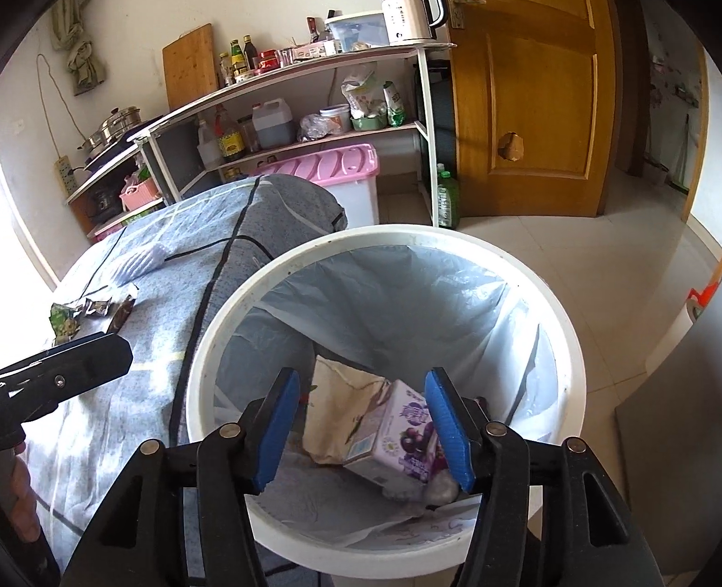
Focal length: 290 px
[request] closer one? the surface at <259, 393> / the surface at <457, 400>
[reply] the surface at <457, 400>
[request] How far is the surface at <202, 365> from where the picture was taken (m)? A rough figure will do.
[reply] ~0.16 m
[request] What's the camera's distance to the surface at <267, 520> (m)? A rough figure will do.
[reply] ~0.09 m
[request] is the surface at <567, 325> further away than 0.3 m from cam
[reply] no
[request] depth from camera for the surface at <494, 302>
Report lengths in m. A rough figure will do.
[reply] ~0.20 m
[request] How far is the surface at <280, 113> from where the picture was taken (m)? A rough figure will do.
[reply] ~0.98 m
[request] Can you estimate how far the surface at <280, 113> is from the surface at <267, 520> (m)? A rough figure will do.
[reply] ~1.26 m
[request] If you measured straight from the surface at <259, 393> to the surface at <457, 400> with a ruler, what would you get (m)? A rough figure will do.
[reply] ~0.17 m
